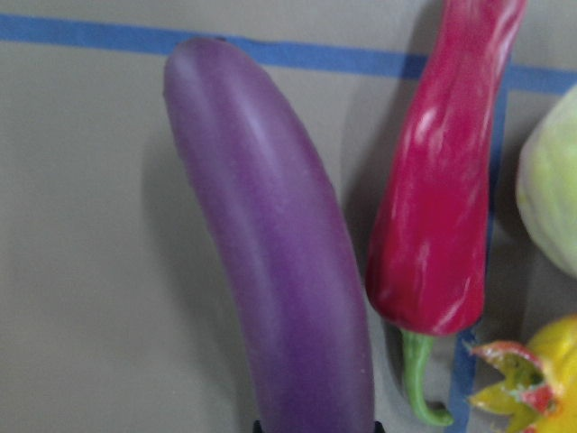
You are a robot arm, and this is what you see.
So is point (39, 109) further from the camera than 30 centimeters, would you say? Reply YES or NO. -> NO.
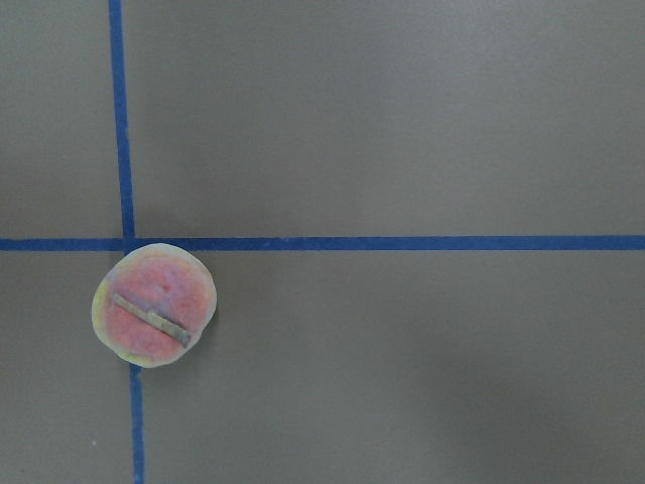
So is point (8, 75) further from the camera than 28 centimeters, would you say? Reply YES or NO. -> YES.
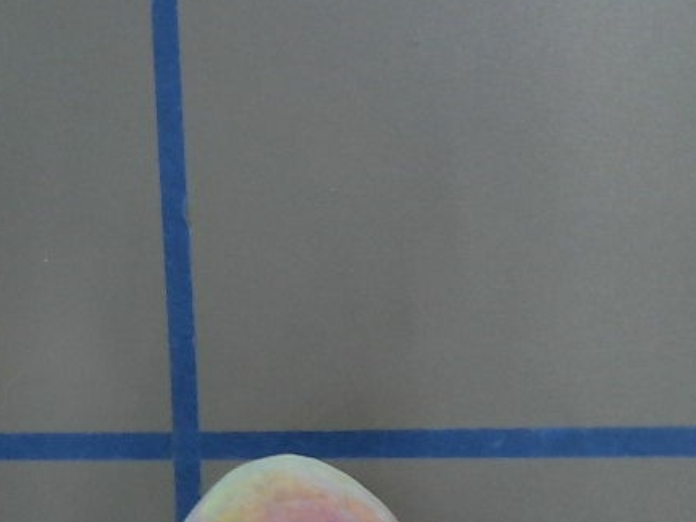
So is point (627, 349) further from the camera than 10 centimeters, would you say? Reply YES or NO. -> YES.
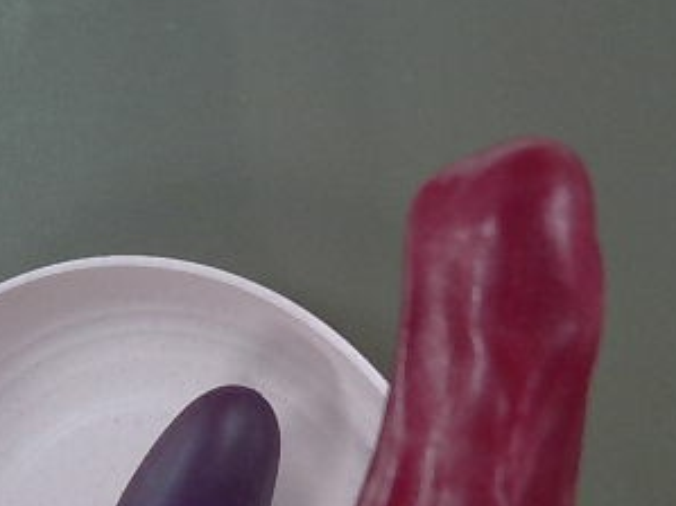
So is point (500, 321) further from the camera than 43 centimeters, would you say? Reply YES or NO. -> NO.
